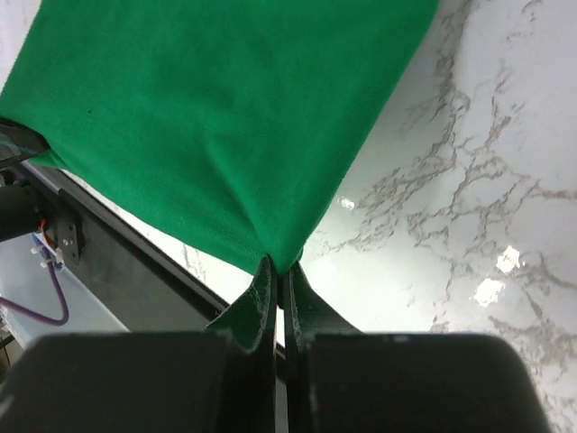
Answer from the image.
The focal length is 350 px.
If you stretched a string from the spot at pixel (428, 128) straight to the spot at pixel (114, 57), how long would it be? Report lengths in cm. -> roughly 15.0 cm
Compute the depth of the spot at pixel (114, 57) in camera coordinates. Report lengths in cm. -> I'd estimate 16.7 cm.
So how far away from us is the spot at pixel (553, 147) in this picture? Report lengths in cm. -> Its depth is about 12.9 cm.
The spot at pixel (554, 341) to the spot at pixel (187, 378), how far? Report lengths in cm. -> Close to 17.7 cm.
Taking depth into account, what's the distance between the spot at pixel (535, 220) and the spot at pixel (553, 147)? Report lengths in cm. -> approx 2.9 cm
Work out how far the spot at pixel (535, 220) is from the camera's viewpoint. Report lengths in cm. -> Roughly 14.1 cm from the viewpoint.
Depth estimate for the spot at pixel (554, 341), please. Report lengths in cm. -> Estimated at 15.1 cm.
